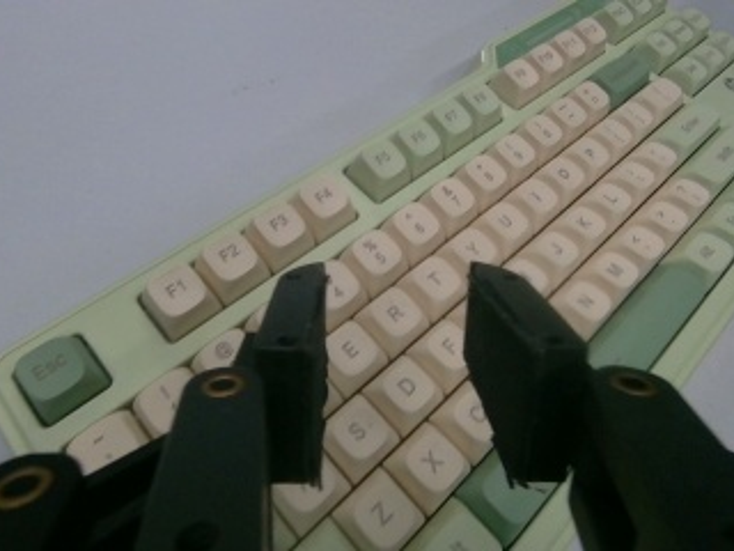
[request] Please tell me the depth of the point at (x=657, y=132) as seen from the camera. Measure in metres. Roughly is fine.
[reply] 0.22
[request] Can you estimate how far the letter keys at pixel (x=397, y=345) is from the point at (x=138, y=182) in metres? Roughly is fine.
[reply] 0.14
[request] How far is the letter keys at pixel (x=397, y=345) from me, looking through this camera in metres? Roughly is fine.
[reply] 0.15
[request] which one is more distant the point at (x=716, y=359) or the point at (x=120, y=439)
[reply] point at (x=716, y=359)
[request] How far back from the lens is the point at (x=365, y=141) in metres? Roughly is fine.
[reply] 0.19
